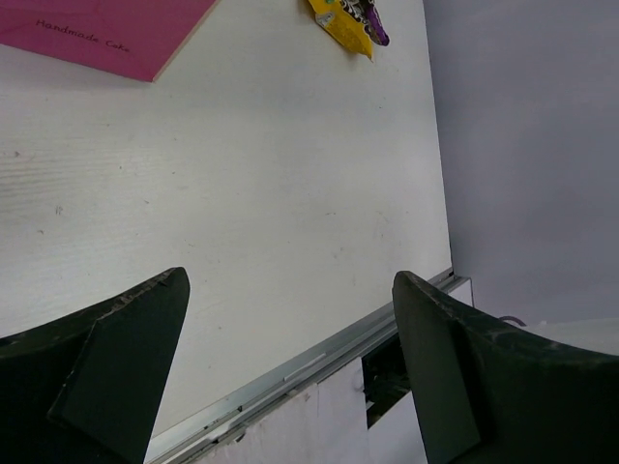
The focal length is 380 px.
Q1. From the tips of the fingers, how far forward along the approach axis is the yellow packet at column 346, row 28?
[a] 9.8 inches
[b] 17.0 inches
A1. b

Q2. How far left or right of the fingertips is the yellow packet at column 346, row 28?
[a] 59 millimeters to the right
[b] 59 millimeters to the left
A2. a

